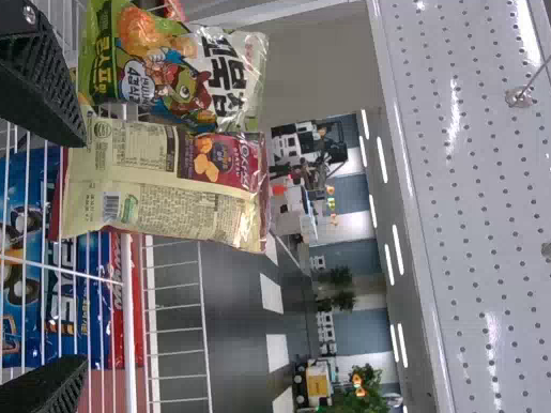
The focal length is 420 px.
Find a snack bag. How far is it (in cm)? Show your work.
Location: (196, 75)
Opposite edges: (82, 43), (262, 89)
Apparent span = √((262 - 82)² + (89 - 43)²) = 186 px
Physical span ≈ 22.2 cm
Distance from the camera = focal length · physical span / apparent span = 420 · 22.2 / 186 = 50.1 cm
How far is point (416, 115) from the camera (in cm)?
48.0
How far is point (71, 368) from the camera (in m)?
0.160
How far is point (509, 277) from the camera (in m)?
0.426
